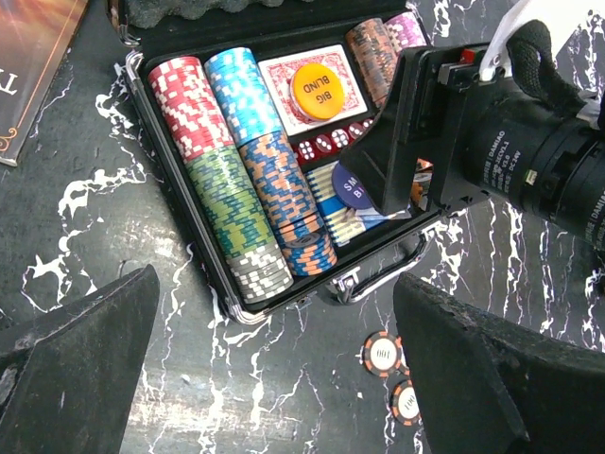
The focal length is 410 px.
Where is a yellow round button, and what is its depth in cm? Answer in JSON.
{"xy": [318, 94], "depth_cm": 33.8}
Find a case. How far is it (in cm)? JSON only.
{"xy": [287, 28], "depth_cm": 33.0}
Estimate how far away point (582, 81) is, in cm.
58.9
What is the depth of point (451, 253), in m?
0.43
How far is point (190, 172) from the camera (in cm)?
28.5
